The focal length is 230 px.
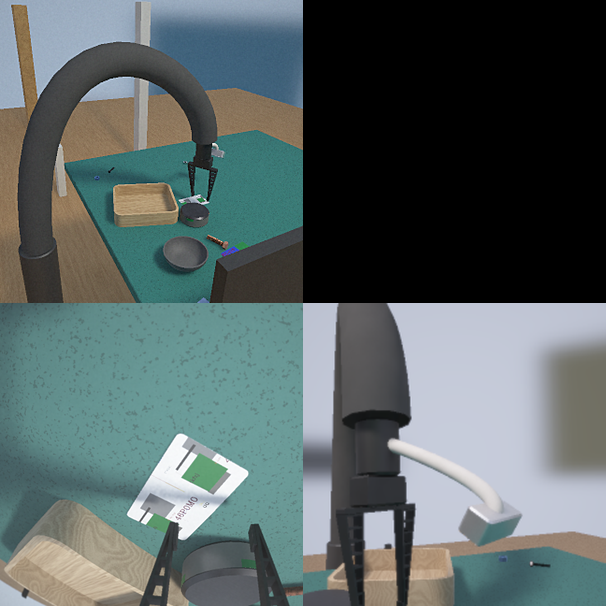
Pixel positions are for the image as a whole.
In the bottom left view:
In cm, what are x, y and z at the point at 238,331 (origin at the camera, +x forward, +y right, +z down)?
(9.9, 4.2, -6.3)

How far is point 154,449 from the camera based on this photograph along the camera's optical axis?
0.145 m

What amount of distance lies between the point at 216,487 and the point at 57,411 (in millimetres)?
118

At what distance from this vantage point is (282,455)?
0.129m

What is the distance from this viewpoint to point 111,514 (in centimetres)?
18.5

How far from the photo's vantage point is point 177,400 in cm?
12.5

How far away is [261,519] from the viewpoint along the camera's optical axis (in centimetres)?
16.0

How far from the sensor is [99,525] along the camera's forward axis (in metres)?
0.187

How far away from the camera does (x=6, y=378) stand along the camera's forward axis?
13.9cm

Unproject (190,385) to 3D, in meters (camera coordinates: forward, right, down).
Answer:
(0.119, 0.020, -0.037)

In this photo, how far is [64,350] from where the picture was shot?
12.2 centimetres

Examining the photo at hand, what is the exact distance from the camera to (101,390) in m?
0.131

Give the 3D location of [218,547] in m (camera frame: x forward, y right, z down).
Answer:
(0.171, 0.052, 0.076)
